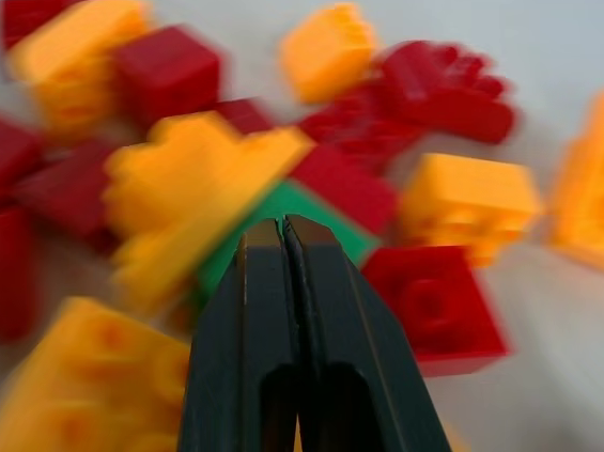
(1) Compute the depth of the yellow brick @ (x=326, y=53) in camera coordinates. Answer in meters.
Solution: around 0.164 m
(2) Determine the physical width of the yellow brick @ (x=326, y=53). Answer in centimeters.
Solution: around 3.8 cm
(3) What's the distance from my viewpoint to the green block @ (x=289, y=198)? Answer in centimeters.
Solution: around 11.5 cm
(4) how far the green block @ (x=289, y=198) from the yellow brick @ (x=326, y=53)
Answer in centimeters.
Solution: around 7.6 cm
